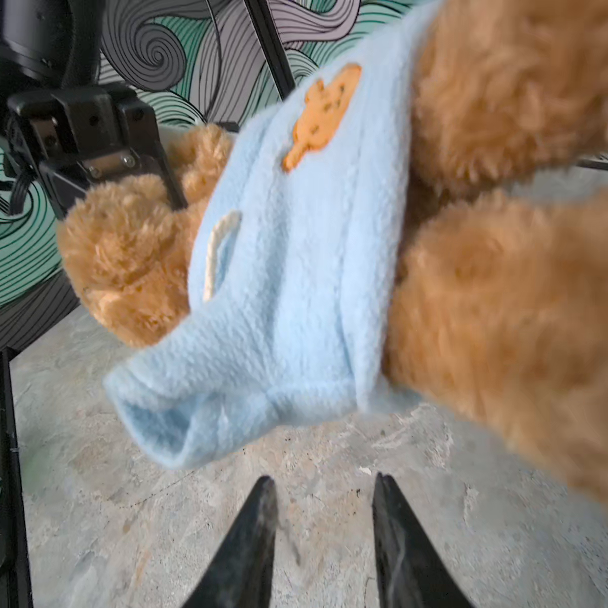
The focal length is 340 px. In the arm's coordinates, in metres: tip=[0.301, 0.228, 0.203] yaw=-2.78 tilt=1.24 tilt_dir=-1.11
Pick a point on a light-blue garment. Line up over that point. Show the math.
Light-blue garment: pixel (272, 355)
Going straight down, the gripper lands at: (406, 584)
Offset right in the picture ≈ -0.002 m
Offset up in the picture ≈ 0.023 m
Picture right, in the arm's axes = (cos(yaw), sin(yaw)) = (cos(-2.78), sin(-2.78)) = (-0.935, -0.354)
Picture up, in the arm's axes = (-sin(yaw), cos(yaw)) = (0.354, -0.935)
Move = offset right × picture right + offset up × picture up = -0.002 × (-0.935, -0.354) + 0.023 × (0.354, -0.935) = (0.010, -0.021) m
New position = tip + move = (0.301, 0.228) + (0.010, -0.021) = (0.311, 0.207) m
Distance to move = √(0.010² + (-0.021)²) = 0.023 m
Lined up before moving (within 0.02 m)? 0.023 ≥ 0.02, so no
